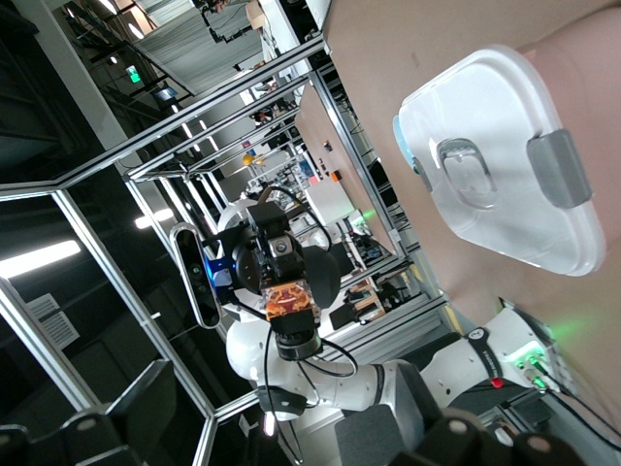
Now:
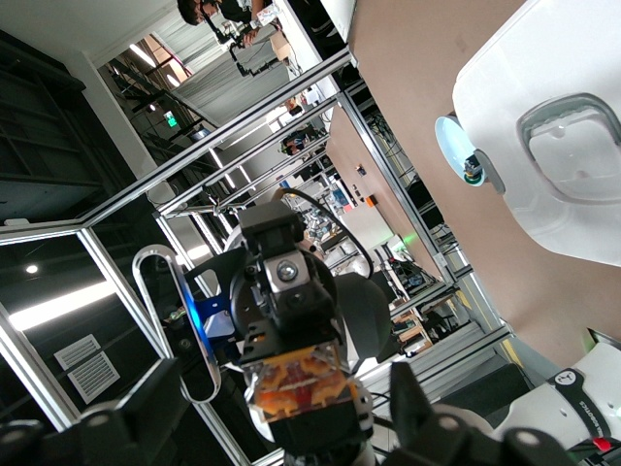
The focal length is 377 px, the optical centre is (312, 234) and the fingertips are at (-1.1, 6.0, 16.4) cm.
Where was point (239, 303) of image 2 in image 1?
[241, 263]
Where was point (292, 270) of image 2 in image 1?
[283, 246]
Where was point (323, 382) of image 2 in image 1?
[298, 299]
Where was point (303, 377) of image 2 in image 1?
[289, 297]
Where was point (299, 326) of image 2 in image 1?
[288, 274]
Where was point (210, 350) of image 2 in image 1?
[218, 295]
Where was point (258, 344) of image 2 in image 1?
[268, 281]
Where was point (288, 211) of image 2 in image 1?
[279, 207]
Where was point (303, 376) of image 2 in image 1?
[289, 296]
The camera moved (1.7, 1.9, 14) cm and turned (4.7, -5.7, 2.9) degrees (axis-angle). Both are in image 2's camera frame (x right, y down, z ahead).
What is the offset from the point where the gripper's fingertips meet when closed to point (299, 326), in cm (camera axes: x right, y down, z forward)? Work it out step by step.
Same point in image 1: (288, 274)
Lens distortion: small, but there's too little parallax to triangulate reliably
Estimated depth ≈ 20.9 cm
Right of the camera = (x - centre x) * depth / focal length = (299 - 312) * 20.9 / 377 = -0.7 cm
Down from the camera = (y - centre y) * depth / focal length = (326 - 234) * 20.9 / 377 = 5.1 cm
Offset = (right, down, depth) - fingertips = (-0.7, 5.1, 20.9) - (-1.1, 6.0, 16.4) = (0.4, -0.9, 4.5) cm
Between the fingers? no
